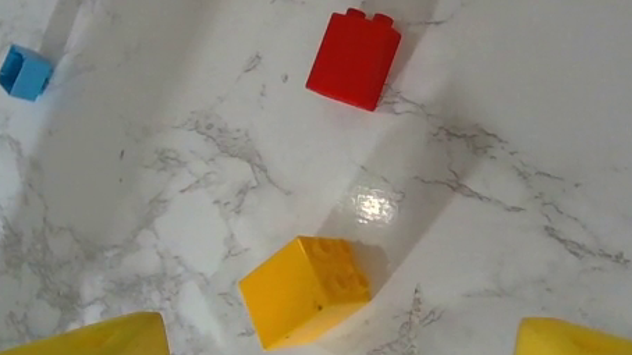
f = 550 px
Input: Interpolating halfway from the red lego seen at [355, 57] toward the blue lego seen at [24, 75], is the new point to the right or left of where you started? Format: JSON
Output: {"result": "left"}
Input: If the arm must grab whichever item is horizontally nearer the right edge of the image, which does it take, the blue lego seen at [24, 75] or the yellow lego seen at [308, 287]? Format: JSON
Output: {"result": "the yellow lego"}
